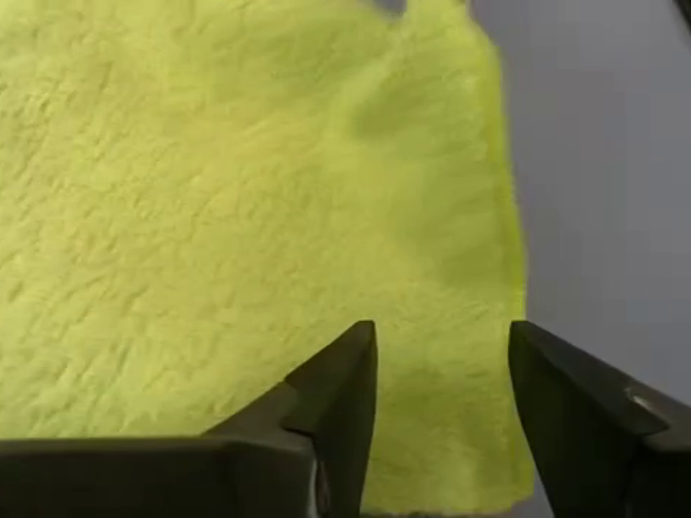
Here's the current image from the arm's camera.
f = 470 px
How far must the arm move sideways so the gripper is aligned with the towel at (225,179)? Left 59 mm
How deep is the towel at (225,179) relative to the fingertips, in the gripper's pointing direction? Around 34 mm
